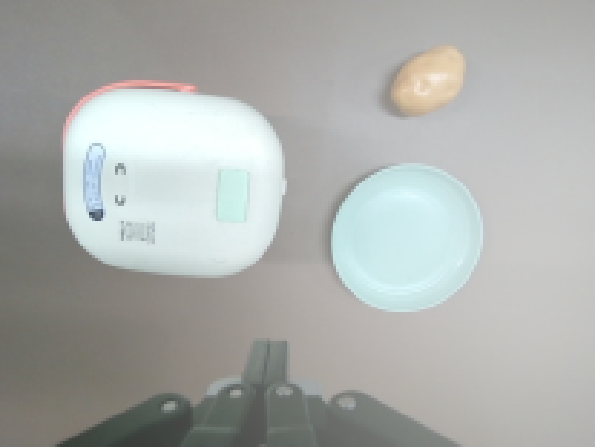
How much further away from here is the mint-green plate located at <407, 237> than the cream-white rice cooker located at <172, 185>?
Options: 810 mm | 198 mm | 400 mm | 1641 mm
198 mm
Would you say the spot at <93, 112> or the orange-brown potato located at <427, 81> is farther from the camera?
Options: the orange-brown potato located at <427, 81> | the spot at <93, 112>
the orange-brown potato located at <427, 81>
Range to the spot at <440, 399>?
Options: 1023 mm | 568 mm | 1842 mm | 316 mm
568 mm
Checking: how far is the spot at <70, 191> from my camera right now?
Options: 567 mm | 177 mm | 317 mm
317 mm
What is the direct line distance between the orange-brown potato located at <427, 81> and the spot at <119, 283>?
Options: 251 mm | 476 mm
476 mm
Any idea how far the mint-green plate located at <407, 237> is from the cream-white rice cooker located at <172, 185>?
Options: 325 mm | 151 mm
325 mm
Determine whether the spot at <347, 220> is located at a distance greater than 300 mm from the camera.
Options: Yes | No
Yes
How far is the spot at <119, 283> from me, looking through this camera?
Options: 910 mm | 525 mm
525 mm
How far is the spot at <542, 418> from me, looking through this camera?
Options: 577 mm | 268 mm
577 mm
